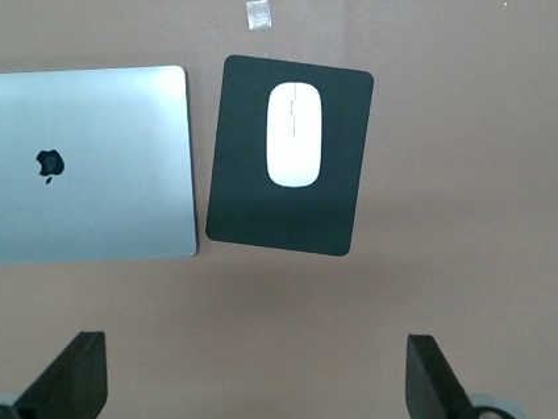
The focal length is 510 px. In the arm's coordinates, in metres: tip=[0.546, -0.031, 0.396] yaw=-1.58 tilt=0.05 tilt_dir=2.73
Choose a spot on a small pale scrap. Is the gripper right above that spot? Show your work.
Small pale scrap: pixel (258, 16)
Where the gripper would land: (288, 160)
Gap right in the image: about -0.029 m
Gap up in the image: about 0.156 m
Image right, in the arm's axes = (cos(yaw), sin(yaw)) = (cos(-1.58), sin(-1.58)) = (-0.009, -1.000)
Image up, in the arm's axes = (-sin(yaw), cos(yaw)) = (1.000, -0.009)
Move = gap right * image right + gap up * image up = -0.029 * (-0.009, -1.000) + 0.156 * (1.000, -0.009) = (0.156, 0.028) m
New position = tip + move = (0.546, -0.031) + (0.156, 0.028) = (0.702, -0.003) m
Distance to move = sqrt(0.156^2 + 0.028^2) = 0.158 m
Lined up (within 0.02 m)? 0.158 >= 0.02, so no
